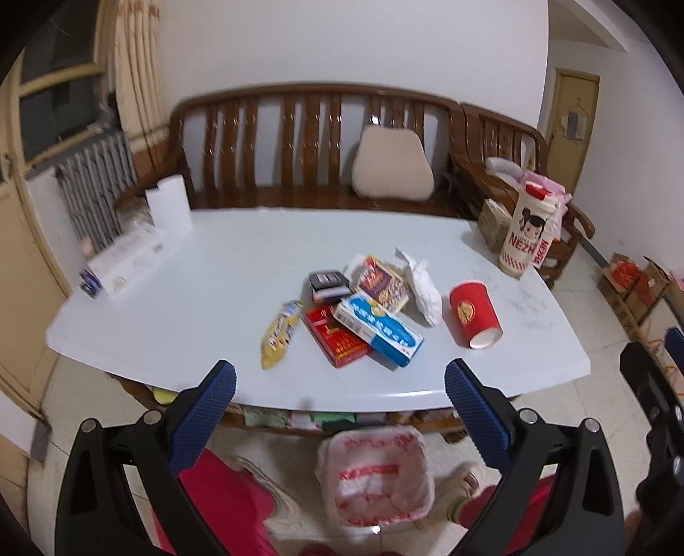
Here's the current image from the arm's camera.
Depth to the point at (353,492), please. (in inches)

22.0 in.

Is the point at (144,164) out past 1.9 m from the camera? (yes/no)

No.

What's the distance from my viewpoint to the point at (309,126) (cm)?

120.1 cm.

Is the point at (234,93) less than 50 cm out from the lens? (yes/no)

No.

